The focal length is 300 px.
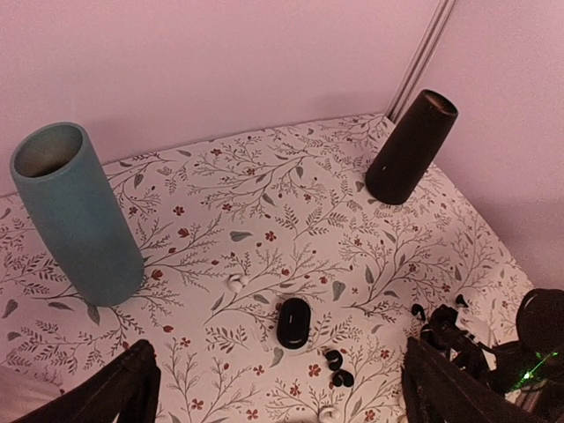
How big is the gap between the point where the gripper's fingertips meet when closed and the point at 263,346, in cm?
27.0

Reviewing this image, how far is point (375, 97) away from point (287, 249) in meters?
0.50

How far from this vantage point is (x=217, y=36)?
1.296ft

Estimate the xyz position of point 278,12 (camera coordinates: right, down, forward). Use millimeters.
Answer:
(-2, -309, 409)

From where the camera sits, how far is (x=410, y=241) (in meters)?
0.50

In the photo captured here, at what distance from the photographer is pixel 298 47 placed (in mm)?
484

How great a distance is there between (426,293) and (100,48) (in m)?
0.60

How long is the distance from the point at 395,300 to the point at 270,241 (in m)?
0.21

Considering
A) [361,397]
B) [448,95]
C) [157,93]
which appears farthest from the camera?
[448,95]

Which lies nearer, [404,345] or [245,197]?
[404,345]

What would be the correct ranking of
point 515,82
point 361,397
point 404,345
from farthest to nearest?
point 515,82
point 404,345
point 361,397

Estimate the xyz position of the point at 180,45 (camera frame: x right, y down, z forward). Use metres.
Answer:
(-0.143, -0.235, 0.376)

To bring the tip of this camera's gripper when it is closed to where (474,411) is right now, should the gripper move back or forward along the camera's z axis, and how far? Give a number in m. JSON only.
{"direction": "back", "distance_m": 0.044}

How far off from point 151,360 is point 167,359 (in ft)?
0.84

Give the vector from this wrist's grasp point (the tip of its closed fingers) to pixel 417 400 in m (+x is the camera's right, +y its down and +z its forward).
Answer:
(0.046, 0.013, -0.015)

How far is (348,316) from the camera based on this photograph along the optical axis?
38.5 cm

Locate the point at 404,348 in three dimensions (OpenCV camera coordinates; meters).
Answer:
(0.176, 0.199, 0.369)

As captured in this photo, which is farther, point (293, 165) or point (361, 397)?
point (293, 165)

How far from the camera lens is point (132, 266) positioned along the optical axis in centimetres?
31.0

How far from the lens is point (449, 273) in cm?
47.1

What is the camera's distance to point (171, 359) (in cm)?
30.1

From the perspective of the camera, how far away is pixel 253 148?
21.77 inches

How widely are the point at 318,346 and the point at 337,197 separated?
0.26 meters

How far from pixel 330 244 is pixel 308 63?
34.0cm

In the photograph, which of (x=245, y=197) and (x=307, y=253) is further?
(x=245, y=197)

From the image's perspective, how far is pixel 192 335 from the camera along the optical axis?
1.069 ft

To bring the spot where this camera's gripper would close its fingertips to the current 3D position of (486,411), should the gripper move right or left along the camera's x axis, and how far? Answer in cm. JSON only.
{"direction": "right", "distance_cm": 4.9}
